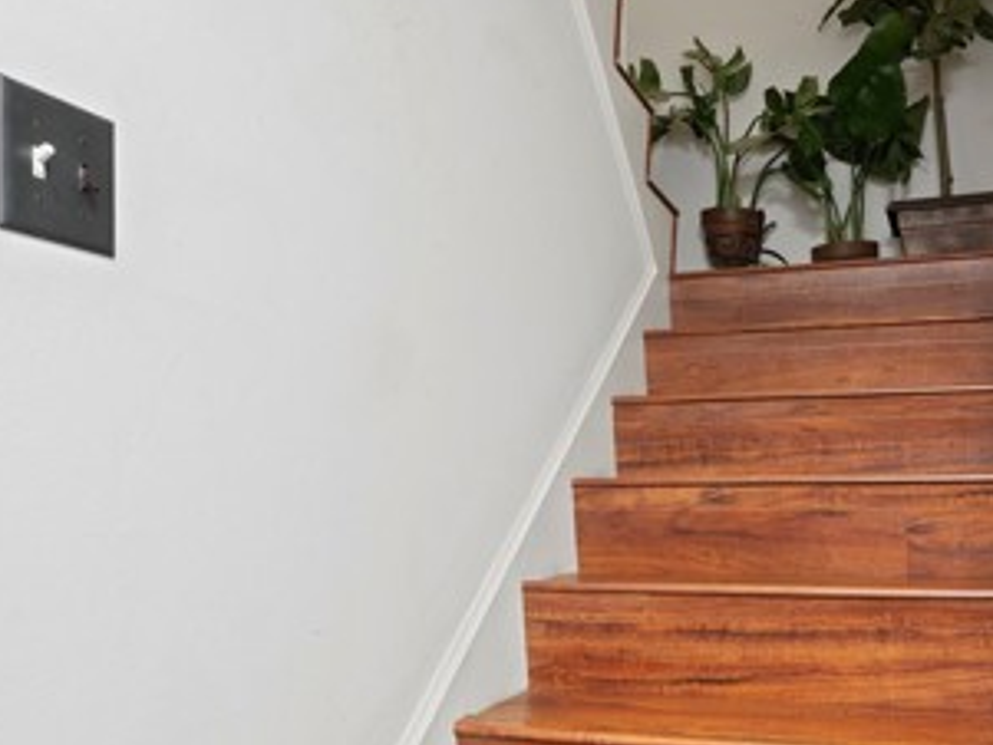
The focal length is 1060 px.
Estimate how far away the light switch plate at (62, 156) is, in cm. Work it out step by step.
Opposite edges: (0, 76), (112, 258)
Actual span ≈ 17.2 cm
Span in pixels = √((112 - 0)² + (258 - 76)²) = 214 px
Depth = focal length × actual span / span in pixels = 1060 × 17.2 / 214 = 85.2 cm
